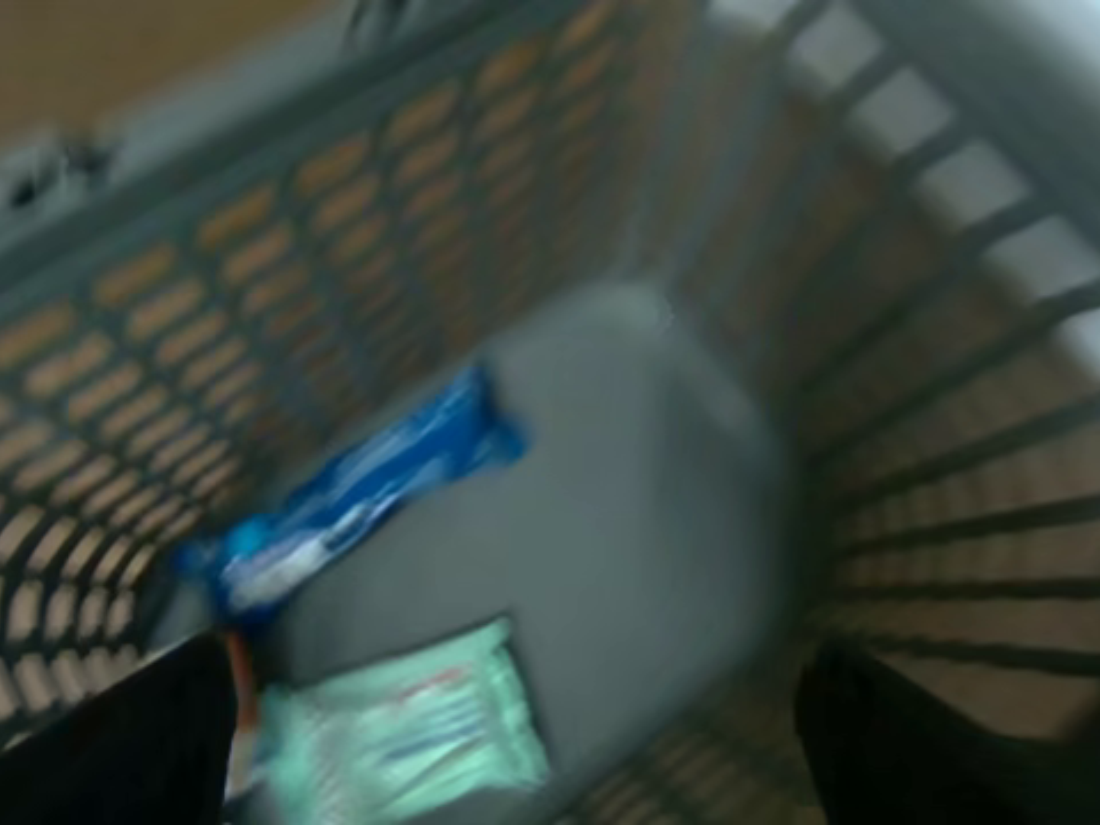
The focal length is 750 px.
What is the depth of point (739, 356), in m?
0.433
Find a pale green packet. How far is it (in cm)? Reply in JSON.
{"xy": [404, 734], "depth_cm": 38.1}
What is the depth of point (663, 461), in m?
0.443
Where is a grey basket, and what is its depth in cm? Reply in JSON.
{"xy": [642, 179], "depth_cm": 37.7}
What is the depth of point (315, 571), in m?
0.388
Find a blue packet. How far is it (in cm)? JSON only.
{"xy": [450, 438], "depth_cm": 41.5}
